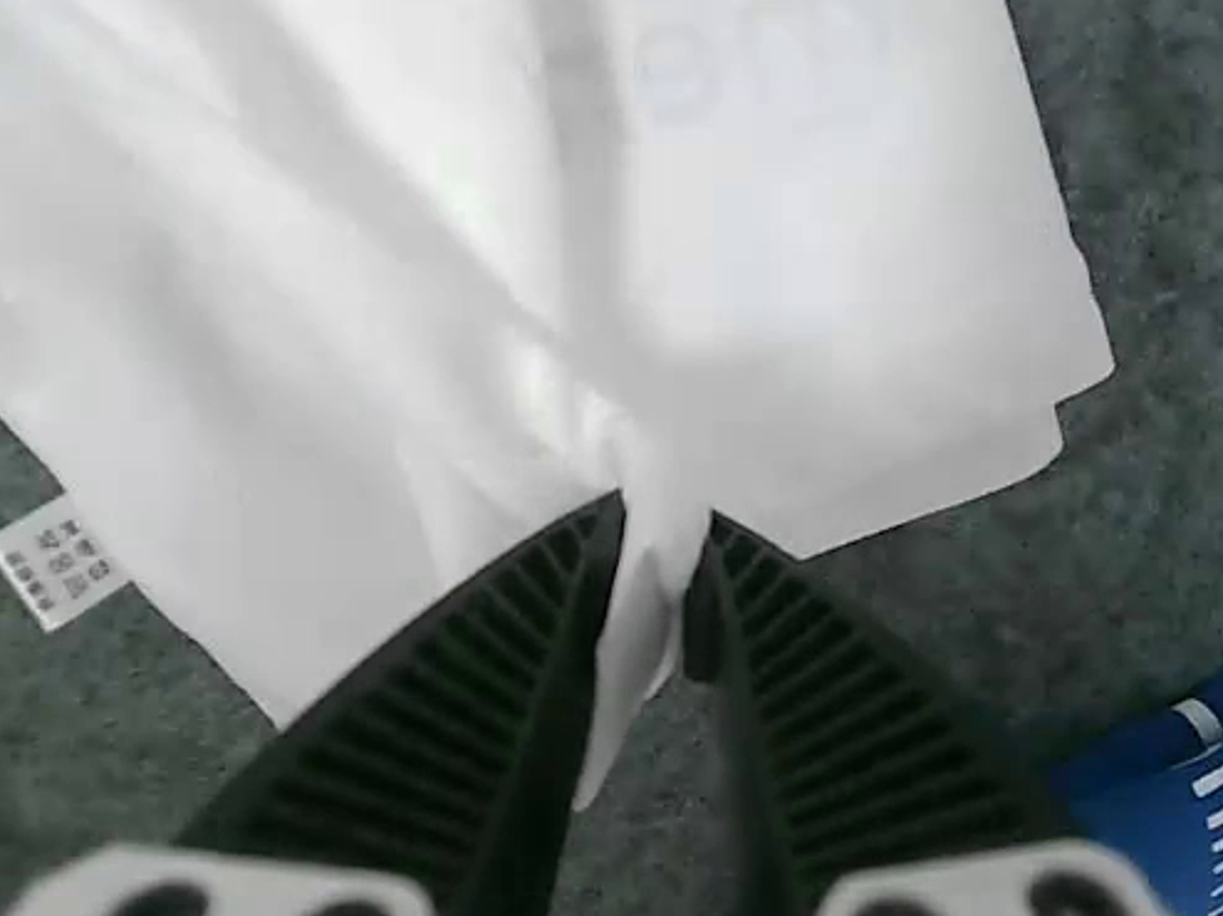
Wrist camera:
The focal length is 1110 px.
- 2.7 centimetres wide hole, the care label pass or not
- yes
- Estimate the camera's range to the white shirt. I need it in cm.
- 14.9 centimetres
- I'd like the distance from the camera to the care label. I need it in cm.
- 15.6 centimetres
- I'd like to know the distance between the care label at (45, 568) and the white shirt at (543, 122). I need it in cm.
- 9.4 centimetres
